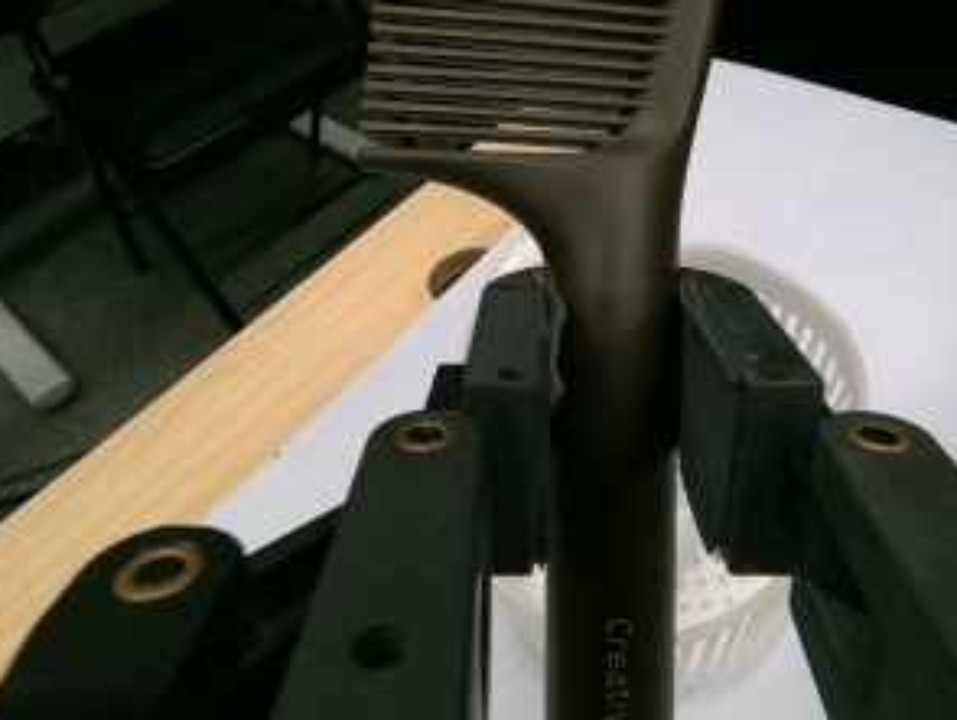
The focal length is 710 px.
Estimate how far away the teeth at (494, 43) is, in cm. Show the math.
Real size ≈ 4.2 cm
Edge pixels: (372, 43), (662, 43)
Size in the image = 662 − 372 = 290 px
Depth = focal length × real size / size in the image = 710 × 4.2 / 290 = 10.3 cm
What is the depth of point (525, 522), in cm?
8.2
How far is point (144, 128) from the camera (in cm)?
92.4
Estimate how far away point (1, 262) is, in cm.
142.0
